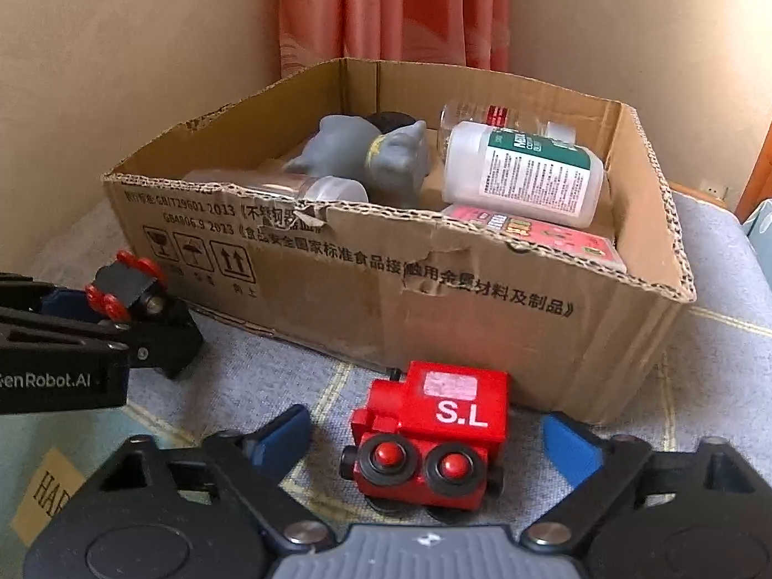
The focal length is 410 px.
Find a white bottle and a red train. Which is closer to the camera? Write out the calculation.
White bottle: at (496, 169), depth ≈ 20.2 cm
Red train: at (429, 436), depth ≈ 13.0 cm
Comparison: 13.0 < 20.2
Closer to the camera: red train
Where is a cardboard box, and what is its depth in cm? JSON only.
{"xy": [376, 286], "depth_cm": 13.9}
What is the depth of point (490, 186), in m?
0.208
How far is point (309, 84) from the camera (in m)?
0.286
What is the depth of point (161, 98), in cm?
32.2
